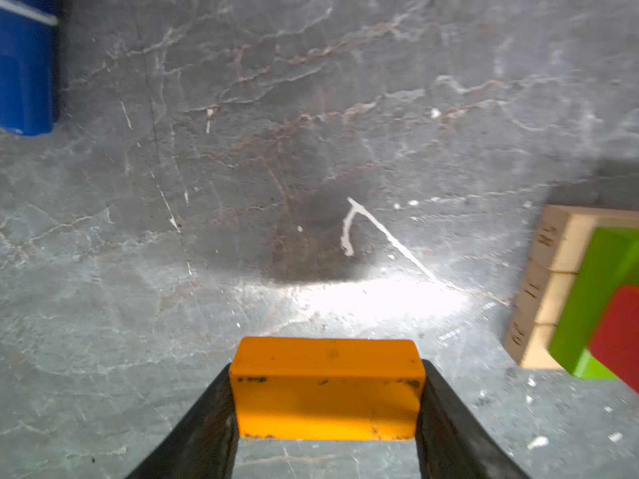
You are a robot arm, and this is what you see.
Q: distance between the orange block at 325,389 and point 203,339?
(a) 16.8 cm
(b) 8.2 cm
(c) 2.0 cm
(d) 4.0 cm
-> b
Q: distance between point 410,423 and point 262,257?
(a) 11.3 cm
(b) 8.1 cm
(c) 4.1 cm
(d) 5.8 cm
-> b
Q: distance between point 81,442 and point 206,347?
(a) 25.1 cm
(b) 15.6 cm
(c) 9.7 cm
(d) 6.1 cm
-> c
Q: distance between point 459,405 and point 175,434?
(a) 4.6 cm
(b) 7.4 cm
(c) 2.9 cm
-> b
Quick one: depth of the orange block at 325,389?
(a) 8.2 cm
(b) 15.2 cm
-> a
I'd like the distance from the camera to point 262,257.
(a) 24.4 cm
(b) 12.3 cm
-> b
